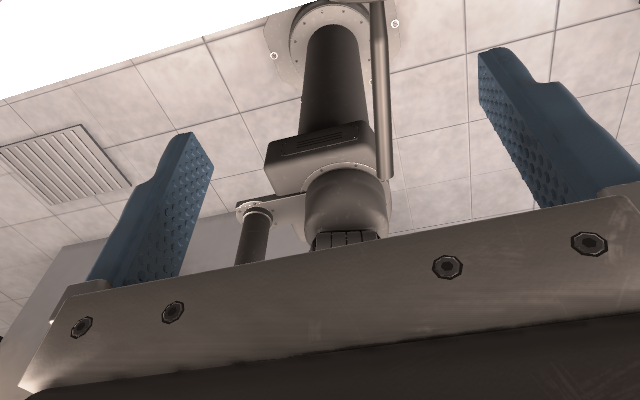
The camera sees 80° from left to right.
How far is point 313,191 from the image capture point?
0.684 metres

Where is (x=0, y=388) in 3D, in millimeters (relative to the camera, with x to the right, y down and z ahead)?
(-1323, 781, 1591)

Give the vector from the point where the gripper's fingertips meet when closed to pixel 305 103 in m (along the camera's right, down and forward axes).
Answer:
(-0.039, -0.197, 0.763)

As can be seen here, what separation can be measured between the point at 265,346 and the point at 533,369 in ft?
0.124

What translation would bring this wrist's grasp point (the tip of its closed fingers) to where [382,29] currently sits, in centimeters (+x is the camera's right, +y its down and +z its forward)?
(5.8, -13.7, 23.1)

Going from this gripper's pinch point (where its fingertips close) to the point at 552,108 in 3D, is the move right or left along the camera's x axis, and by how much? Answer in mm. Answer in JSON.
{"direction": "right", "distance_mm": 56}

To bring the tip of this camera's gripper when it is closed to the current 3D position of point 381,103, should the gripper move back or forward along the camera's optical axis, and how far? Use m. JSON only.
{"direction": "forward", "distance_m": 0.272}

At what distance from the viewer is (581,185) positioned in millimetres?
81

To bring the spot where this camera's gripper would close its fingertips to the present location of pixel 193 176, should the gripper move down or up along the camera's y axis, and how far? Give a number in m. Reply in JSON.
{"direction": "down", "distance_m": 0.024}

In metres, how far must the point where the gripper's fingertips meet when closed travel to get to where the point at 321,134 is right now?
0.571

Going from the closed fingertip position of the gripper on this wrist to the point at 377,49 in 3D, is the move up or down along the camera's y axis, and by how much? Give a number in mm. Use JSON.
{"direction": "up", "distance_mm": 120}

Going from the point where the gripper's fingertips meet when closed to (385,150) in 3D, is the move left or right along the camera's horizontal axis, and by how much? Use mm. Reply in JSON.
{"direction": "right", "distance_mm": 74}

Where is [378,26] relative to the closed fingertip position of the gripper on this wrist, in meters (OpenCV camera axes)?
(0.054, -0.139, 0.229)

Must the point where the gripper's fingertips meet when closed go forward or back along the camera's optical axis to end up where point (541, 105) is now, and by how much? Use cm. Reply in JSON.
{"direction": "back", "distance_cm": 4.9}

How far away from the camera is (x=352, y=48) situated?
111.4 cm

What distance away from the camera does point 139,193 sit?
0.431ft

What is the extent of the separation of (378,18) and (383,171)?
0.175m

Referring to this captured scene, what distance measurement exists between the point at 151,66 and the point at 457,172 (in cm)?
136.9

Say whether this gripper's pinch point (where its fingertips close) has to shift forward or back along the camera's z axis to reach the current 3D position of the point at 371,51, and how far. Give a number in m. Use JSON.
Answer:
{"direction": "forward", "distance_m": 0.245}

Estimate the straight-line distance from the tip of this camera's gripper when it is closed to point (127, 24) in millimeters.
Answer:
424
